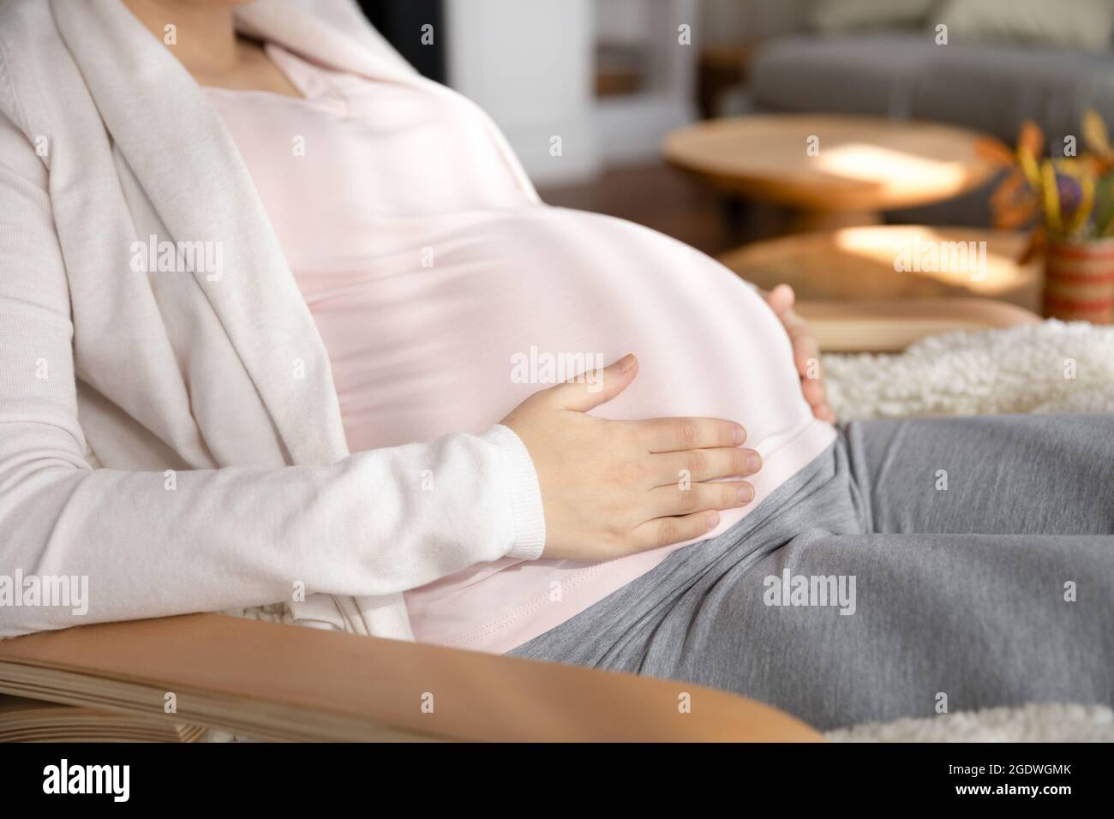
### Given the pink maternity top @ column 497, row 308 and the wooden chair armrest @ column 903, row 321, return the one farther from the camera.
the wooden chair armrest

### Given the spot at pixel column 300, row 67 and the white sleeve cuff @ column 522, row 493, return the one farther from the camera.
the spot at pixel column 300, row 67

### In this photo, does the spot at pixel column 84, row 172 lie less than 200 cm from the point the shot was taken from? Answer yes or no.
yes

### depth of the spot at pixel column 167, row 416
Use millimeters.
1116 mm

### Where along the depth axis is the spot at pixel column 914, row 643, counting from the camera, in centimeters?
100.9 cm

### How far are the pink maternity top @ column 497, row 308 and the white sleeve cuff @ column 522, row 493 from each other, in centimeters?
18.3 cm

